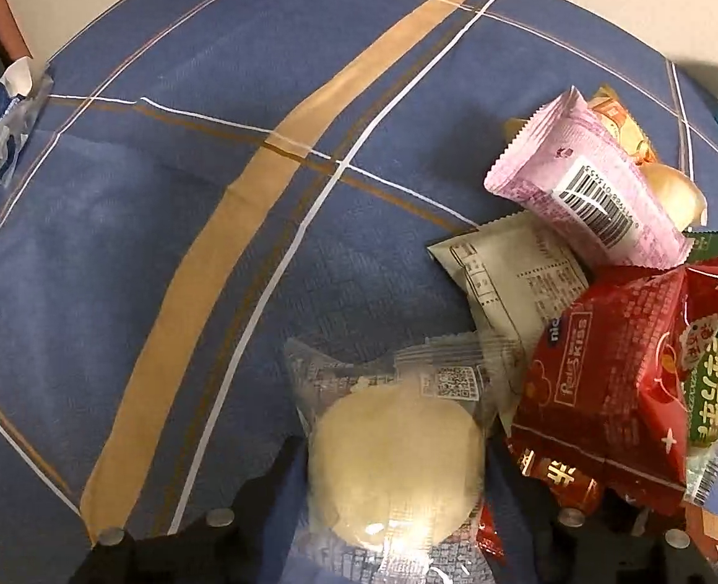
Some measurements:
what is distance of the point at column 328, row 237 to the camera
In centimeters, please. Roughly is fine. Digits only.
16
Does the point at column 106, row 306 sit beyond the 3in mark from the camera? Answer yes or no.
yes
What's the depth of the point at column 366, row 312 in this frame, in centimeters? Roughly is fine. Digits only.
15
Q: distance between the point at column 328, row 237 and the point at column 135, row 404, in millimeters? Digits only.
111
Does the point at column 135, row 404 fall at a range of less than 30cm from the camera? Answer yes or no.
yes
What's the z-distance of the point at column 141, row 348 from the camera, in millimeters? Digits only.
147
